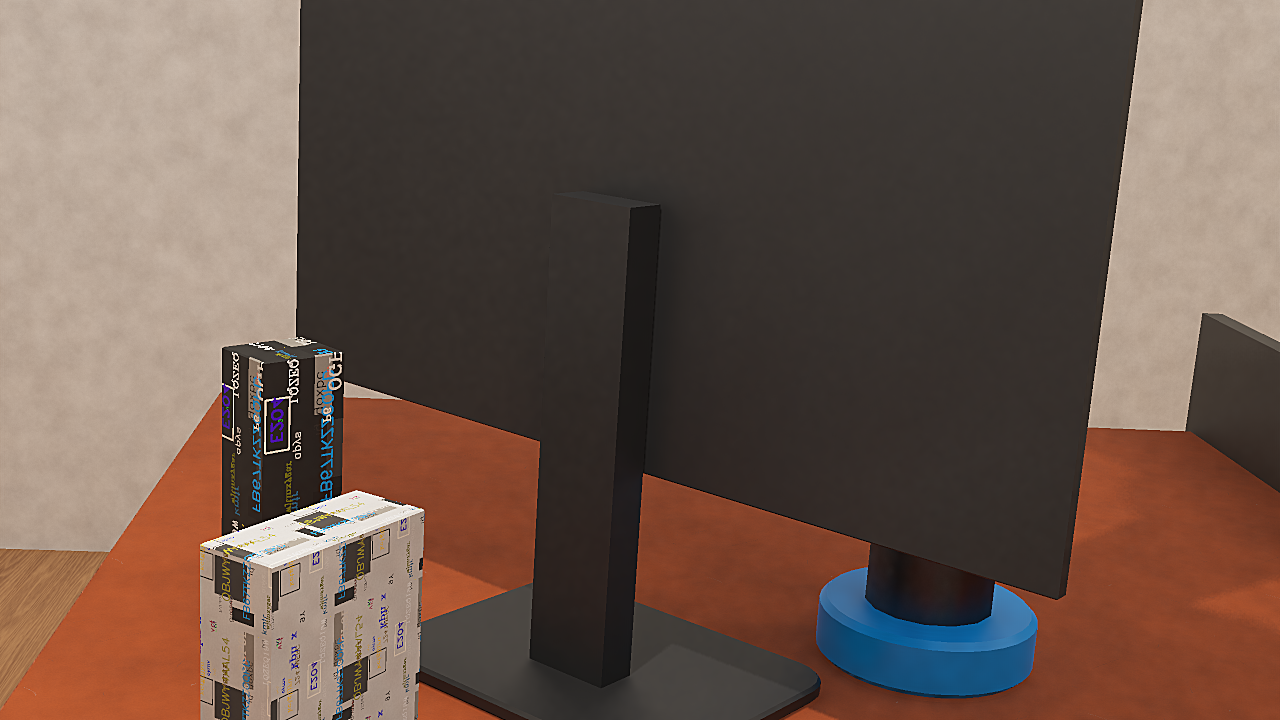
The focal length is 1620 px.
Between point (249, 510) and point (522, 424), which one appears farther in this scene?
point (522, 424)

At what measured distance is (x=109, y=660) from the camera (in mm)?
923

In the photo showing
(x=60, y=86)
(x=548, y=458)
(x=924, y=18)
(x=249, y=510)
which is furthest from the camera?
(x=60, y=86)

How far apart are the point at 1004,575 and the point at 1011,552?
1.2cm

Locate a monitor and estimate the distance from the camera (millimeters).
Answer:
(720,290), 845 millimeters

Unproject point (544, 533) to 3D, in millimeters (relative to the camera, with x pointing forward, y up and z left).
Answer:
(916, -98, 54)

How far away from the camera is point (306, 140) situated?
3.414ft

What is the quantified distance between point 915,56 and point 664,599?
44.6 cm

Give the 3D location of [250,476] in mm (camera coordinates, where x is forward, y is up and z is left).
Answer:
(842, -61, 202)

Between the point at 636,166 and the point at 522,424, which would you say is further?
the point at 522,424

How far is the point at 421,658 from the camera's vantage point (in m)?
0.93

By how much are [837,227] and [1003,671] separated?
12.30 inches

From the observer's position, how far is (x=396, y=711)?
69.2 centimetres

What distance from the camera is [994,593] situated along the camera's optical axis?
3.334ft

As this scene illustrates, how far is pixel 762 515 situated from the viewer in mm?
1246

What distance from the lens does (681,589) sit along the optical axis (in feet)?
3.56

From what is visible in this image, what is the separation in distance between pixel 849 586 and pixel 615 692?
188 mm

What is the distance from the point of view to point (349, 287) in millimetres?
1034
